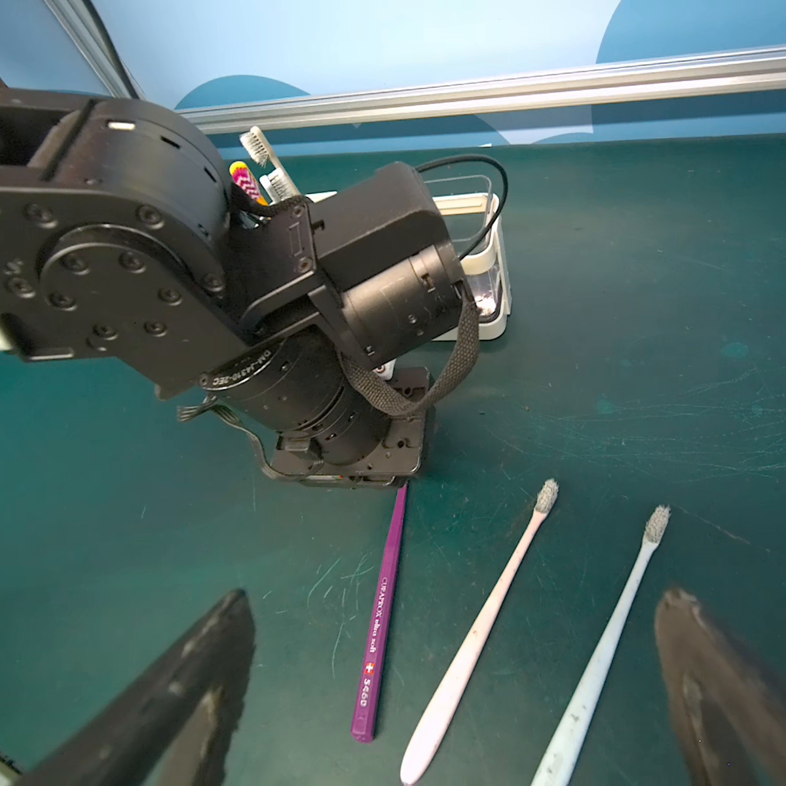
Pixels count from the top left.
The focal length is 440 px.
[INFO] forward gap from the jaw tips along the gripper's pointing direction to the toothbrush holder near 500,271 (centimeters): 34
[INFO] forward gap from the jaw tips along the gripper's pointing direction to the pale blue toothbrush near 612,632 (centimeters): 11
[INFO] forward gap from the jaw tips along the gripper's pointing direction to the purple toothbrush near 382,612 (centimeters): 14
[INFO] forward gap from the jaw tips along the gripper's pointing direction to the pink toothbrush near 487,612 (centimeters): 13
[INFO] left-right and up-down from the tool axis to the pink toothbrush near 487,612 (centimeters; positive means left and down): -3, 18
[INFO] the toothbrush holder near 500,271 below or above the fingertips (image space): above
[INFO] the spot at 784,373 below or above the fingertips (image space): above
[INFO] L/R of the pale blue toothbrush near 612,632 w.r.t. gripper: right
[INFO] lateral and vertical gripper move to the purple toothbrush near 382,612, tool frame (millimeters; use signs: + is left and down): 46, 188
